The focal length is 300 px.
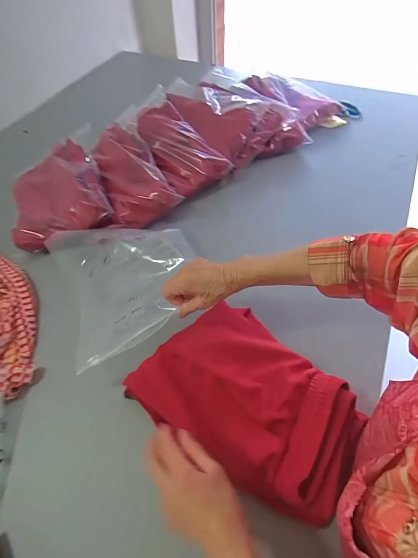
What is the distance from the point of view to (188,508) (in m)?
0.295

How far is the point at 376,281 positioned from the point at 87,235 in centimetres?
52.0

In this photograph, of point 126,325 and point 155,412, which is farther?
point 126,325

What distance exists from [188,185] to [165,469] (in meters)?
0.579

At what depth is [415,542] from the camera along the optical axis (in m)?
0.186

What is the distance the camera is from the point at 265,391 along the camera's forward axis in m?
0.429

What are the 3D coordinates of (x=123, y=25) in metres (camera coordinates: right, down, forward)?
(-0.382, -1.129, 1.342)

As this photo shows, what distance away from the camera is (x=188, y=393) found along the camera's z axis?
440 mm

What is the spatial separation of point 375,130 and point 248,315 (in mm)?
754

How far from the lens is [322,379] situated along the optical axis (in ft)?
1.397

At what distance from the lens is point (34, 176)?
2.308 feet

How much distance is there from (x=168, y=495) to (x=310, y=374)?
0.245 m

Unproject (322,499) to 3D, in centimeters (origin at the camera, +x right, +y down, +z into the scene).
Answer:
(13.4, 26.1, 35.6)

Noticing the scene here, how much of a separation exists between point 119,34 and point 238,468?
5.768 ft

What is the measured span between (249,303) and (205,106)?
547mm

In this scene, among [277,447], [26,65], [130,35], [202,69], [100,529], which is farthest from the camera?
[26,65]

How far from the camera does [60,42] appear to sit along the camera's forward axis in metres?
1.493

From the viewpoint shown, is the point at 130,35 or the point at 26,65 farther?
the point at 26,65

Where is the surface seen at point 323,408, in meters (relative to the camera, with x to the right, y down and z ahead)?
(0.152, 0.172, 0.399)

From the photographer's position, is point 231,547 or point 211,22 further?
point 211,22

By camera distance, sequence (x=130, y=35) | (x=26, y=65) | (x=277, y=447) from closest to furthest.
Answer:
(x=277, y=447), (x=130, y=35), (x=26, y=65)

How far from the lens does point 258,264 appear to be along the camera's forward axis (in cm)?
39.9

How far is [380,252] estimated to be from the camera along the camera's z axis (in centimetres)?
33.5
